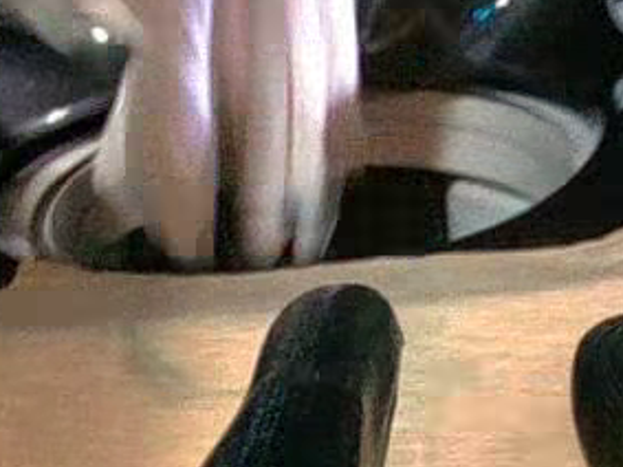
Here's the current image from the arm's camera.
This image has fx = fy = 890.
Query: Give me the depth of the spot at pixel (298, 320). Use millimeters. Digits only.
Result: 94
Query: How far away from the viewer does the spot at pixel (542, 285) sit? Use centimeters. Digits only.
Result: 39.3
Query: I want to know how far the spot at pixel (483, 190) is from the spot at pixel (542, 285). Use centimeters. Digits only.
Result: 47.3
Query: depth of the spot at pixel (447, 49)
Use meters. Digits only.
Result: 0.724
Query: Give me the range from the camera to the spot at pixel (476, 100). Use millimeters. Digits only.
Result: 804
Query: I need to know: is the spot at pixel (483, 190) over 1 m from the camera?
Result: nope
